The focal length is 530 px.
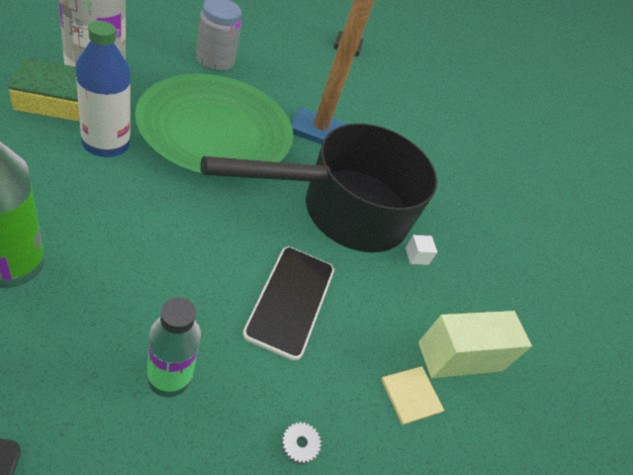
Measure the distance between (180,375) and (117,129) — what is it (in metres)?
0.36

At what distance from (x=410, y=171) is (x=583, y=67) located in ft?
2.76

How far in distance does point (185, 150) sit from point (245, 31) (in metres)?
0.39

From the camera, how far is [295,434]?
0.55 m

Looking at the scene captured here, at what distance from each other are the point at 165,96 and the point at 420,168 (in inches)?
16.12

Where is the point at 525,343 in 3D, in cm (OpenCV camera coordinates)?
(24.9, 12.7, 63.4)

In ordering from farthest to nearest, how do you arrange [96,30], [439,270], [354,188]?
[354,188] > [439,270] > [96,30]

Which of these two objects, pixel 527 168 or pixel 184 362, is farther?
pixel 527 168

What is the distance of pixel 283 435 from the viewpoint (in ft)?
1.81

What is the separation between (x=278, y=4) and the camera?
45.04 inches

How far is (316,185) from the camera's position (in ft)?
2.42

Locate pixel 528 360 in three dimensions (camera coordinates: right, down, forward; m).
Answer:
(0.282, 0.164, 0.708)

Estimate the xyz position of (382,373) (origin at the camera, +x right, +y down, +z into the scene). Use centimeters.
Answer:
(7.9, 16.2, 63.6)

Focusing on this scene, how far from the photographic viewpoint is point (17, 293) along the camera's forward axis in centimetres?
57.8

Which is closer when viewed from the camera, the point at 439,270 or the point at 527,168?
the point at 439,270

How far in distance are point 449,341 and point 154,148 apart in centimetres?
46.6

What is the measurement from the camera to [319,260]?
710 mm

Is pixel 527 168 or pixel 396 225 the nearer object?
pixel 396 225

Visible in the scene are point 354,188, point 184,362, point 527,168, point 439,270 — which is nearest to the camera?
point 184,362

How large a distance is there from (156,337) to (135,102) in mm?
476

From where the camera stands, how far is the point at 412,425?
60.4 cm

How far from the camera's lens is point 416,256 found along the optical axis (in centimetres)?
75.0

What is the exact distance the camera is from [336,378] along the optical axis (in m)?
0.62
